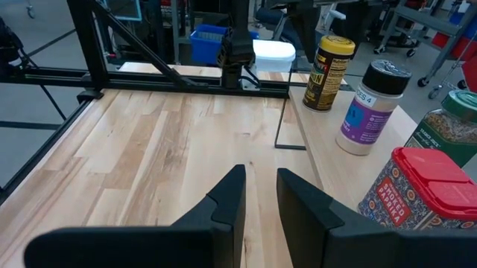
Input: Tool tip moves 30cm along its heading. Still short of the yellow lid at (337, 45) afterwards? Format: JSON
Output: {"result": false}
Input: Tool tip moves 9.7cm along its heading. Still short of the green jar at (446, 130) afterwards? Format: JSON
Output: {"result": true}
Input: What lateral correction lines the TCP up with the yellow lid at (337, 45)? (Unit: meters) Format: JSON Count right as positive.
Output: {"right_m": 0.123}
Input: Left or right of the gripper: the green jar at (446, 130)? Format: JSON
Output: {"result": "right"}
